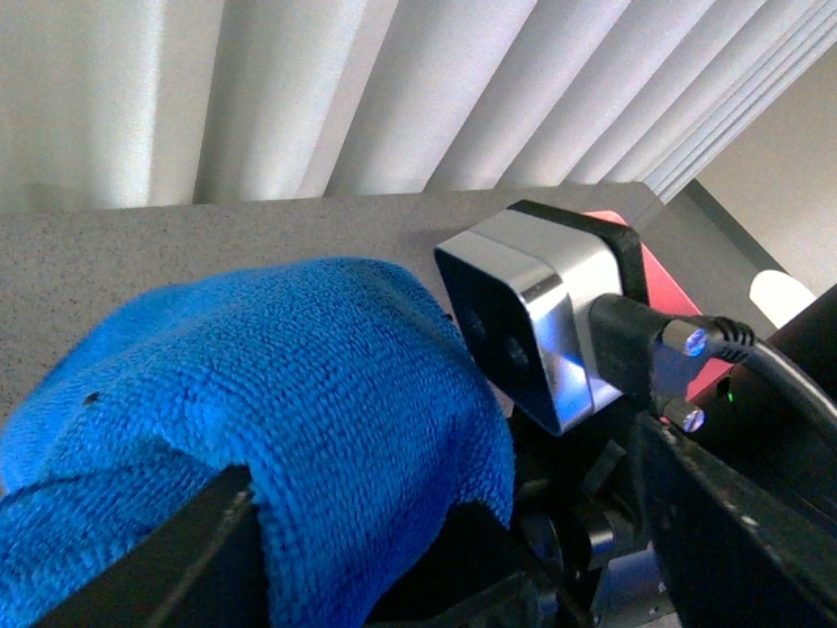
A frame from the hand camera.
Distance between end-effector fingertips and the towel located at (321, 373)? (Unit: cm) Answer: 3.0 cm
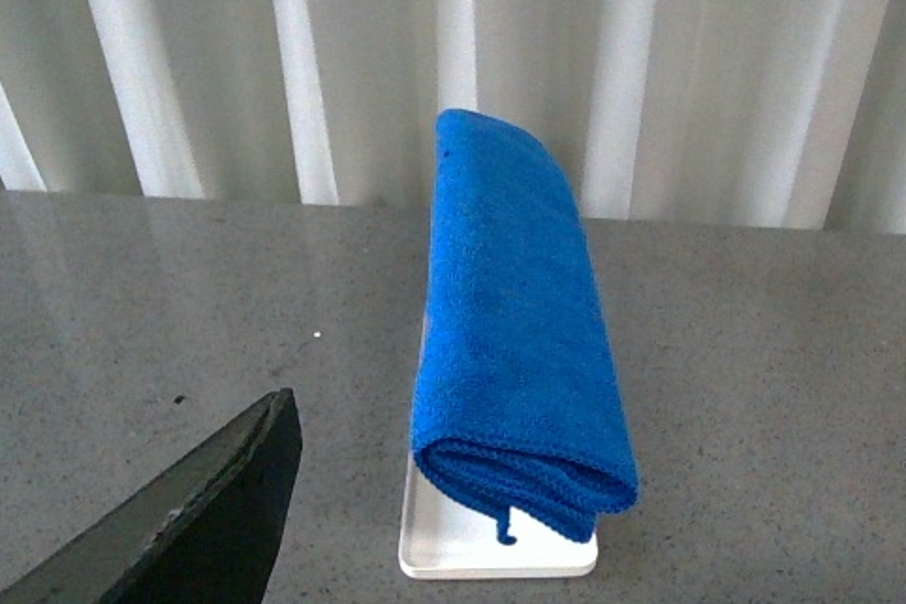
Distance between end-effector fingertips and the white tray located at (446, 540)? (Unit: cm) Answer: 33.3 cm
